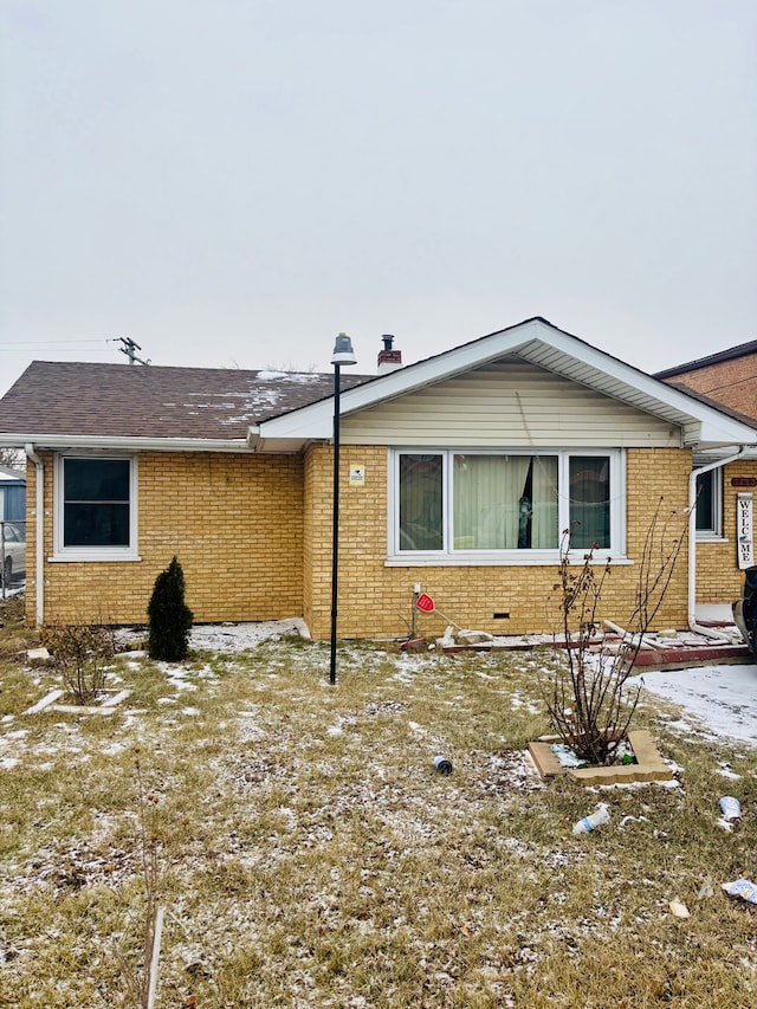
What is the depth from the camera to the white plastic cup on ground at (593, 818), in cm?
369.1
